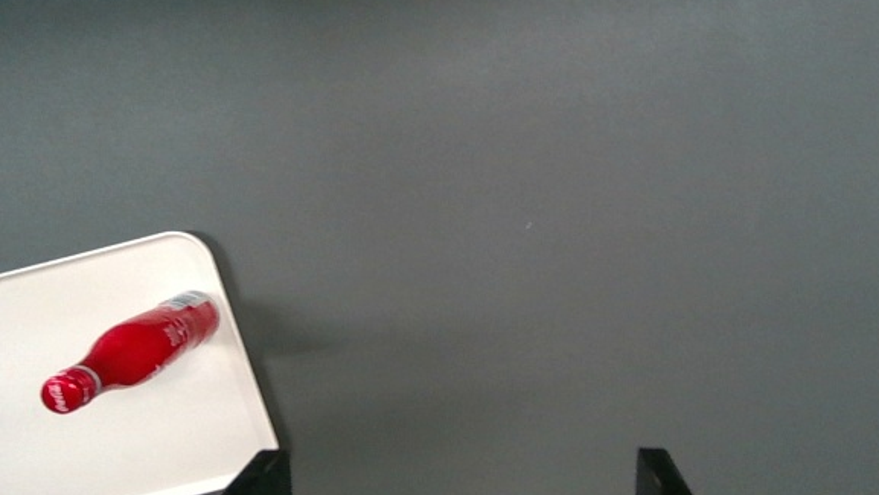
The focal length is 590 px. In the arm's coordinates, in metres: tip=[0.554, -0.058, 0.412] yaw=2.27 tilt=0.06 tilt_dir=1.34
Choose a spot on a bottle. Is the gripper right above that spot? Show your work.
Bottle: at (134, 348)
Spot straight below the gripper: (470, 237)
Offset right in the image: about -0.265 m
Offset up in the image: about -0.063 m
Image right, in the arm's axes = (cos(yaw), sin(yaw)) = (cos(2.27), sin(2.27)) = (-0.644, 0.765)
Image up, in the arm's axes = (-sin(yaw), cos(yaw)) = (-0.765, -0.644)
Move = offset right * image right + offset up * image up = -0.265 * (-0.644, 0.765) + (-0.063) * (-0.765, -0.644) = (0.219, -0.162) m
Goal = tip + move = (0.554, -0.058) + (0.219, -0.162) = (0.773, -0.220) m
Distance to move = sqrt(0.219^2 + (-0.162)^2) = 0.272 m
Lined up (within 0.02 m)? 0.272 >= 0.02, so no
